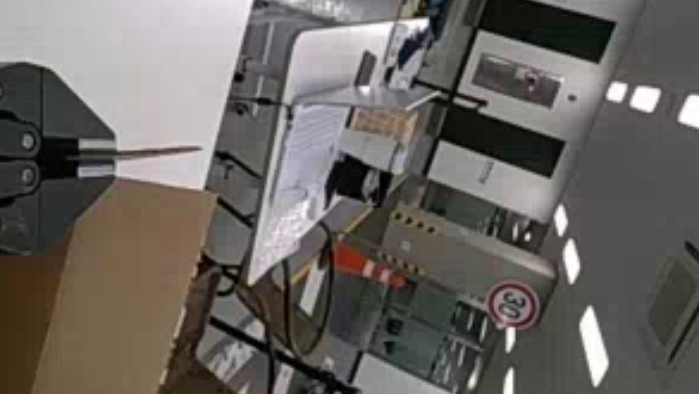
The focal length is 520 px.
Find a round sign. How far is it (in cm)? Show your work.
Pixel: (514, 302)
Edges: (490, 305), (537, 305)
Span in the image = 537 - 490 = 47 px
Physical span ~ 41.9 cm
Distance from the camera = focal length * physical span / span in the image = 520 * 41.9 / 47 = 463.6 cm
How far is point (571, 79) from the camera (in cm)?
928.9
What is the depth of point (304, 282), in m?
4.74
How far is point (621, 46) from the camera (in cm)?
891.8
